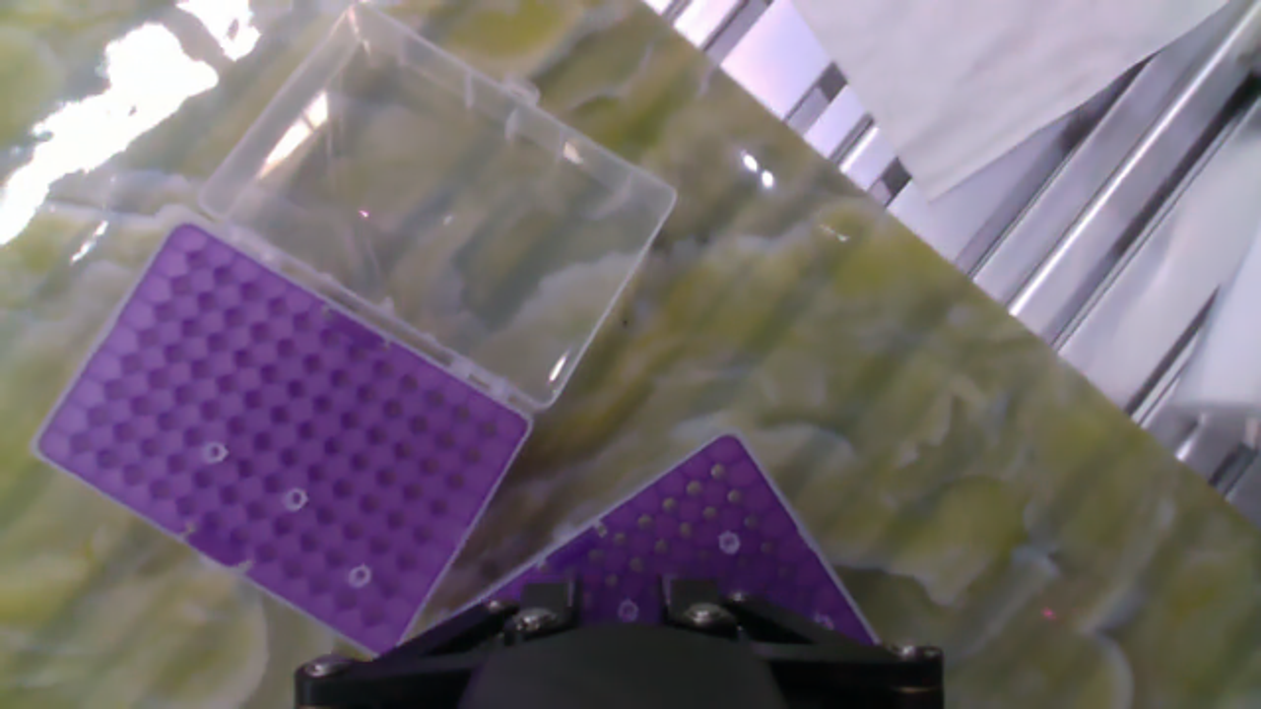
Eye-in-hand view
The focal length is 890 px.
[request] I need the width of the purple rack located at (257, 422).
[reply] Best guess: 79 mm.
